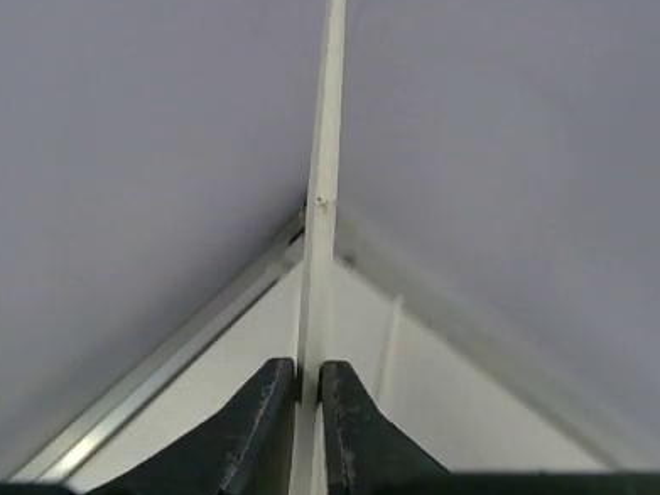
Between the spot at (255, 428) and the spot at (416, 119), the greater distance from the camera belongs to the spot at (416, 119).
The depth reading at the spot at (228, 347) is 15.2 inches.
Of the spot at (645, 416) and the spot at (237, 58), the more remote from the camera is the spot at (645, 416).
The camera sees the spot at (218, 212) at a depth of 15.0 inches.
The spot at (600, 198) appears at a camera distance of 13.2 inches.
